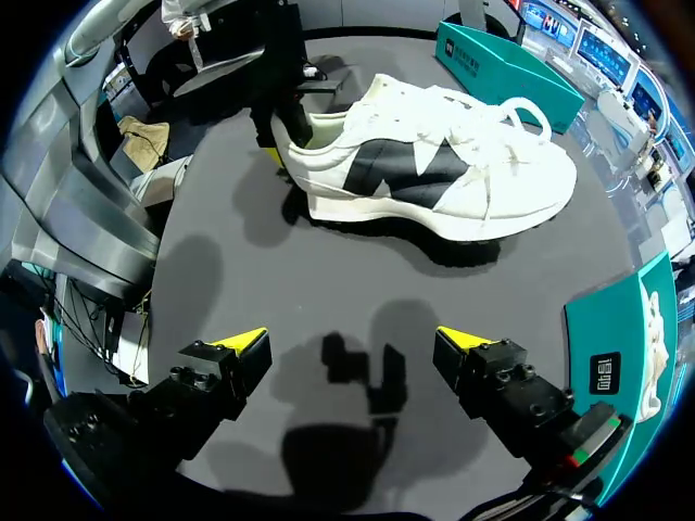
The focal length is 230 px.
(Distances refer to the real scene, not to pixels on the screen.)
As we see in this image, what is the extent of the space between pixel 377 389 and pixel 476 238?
176 millimetres

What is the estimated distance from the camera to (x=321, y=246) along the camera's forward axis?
0.883ft

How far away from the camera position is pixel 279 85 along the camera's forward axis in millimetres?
140

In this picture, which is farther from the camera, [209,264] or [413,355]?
[209,264]

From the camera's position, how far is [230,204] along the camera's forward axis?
30.3 cm

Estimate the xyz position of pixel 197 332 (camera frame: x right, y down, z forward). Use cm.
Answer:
(-19.8, 10.5, 23.0)

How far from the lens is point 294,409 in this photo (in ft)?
0.64

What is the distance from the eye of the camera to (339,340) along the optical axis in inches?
8.91

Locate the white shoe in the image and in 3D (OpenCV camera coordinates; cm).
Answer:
(434, 174), at (6.7, -6.2, 17.3)

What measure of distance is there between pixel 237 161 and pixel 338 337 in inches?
12.74

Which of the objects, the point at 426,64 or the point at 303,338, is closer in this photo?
the point at 303,338

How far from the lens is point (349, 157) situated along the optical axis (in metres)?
0.19

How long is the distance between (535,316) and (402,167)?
0.25 m

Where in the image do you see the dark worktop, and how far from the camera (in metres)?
[272,281], 0.255 metres

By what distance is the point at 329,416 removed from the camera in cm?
19.3

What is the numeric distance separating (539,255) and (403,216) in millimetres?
226

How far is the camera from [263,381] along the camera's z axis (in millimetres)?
209

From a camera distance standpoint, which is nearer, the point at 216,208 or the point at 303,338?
the point at 303,338

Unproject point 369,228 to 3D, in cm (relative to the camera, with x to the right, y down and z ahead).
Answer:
(2.1, -2.6, 27.6)
